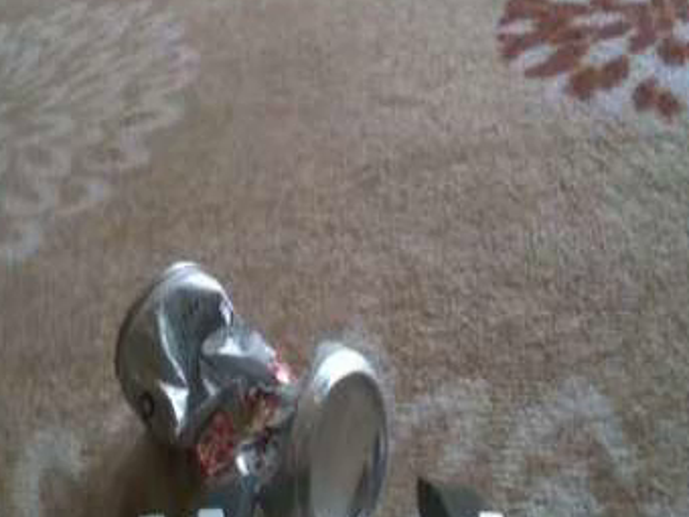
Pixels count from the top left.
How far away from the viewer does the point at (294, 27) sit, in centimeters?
55.2 centimeters
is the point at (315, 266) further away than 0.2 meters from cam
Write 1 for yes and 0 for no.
1
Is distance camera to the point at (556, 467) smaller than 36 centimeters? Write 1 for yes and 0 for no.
1
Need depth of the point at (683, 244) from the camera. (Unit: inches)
11.8 inches
